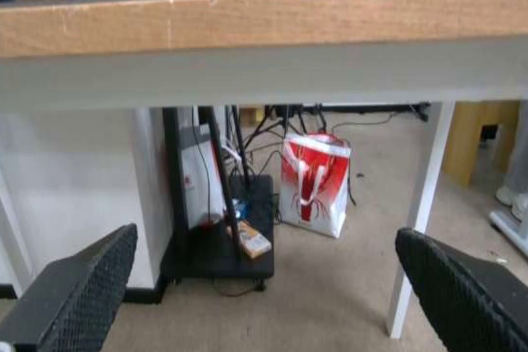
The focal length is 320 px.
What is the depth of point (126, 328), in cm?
104.5
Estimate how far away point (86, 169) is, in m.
0.955
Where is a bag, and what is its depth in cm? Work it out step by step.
Location: (315, 158)
Opposite edges: (281, 182), (347, 186)
Apparent size = sqrt((347 - 281)**2 + (186 - 182)**2) = 66 px
True size ~ 27.9 cm
Depth = focal length * true size / apparent size = 320 * 27.9 / 66 = 135.3 cm
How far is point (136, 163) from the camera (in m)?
0.942
